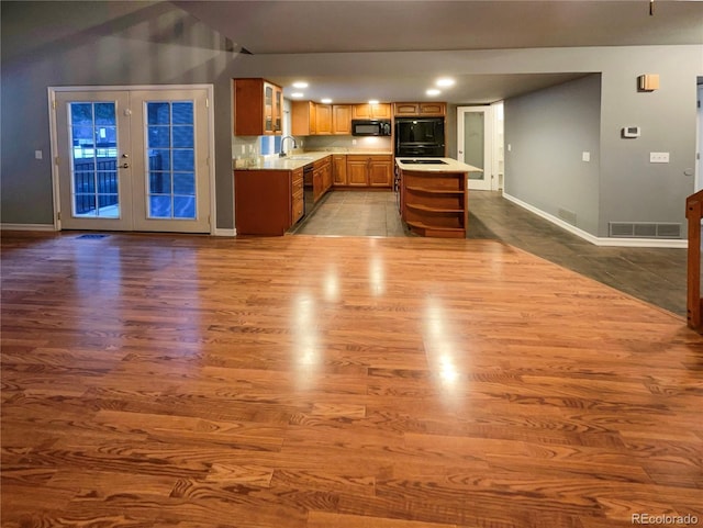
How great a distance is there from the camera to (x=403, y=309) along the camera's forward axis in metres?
3.94

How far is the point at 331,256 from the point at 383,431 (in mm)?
3685

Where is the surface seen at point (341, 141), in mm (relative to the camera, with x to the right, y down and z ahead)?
(-252, -2967, 13164)

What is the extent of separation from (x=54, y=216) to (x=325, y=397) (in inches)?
255

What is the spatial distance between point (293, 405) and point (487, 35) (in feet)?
15.4

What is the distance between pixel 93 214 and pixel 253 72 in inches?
117

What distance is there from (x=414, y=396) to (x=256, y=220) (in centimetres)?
501

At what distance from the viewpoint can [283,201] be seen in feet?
23.2

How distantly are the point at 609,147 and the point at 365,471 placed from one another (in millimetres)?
5695

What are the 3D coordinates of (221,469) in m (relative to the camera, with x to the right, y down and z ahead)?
(-0.46, 0.73, 1.95)

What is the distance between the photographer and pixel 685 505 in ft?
5.74

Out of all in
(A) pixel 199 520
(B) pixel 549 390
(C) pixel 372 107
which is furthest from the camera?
(C) pixel 372 107

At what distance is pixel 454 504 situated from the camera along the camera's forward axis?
5.79ft

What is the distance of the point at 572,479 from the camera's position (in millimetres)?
1895

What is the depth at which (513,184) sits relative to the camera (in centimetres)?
1053

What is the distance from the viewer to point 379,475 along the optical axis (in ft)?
6.28

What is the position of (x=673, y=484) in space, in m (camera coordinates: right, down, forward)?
(1.10, 0.75, 1.86)

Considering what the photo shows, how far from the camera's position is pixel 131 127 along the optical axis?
7207 millimetres

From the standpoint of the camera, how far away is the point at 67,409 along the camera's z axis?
239 centimetres

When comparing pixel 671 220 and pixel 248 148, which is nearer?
pixel 671 220

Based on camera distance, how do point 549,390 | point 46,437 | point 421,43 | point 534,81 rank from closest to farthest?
1. point 46,437
2. point 549,390
3. point 421,43
4. point 534,81

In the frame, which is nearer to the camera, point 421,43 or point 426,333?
point 426,333

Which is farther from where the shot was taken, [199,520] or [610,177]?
[610,177]
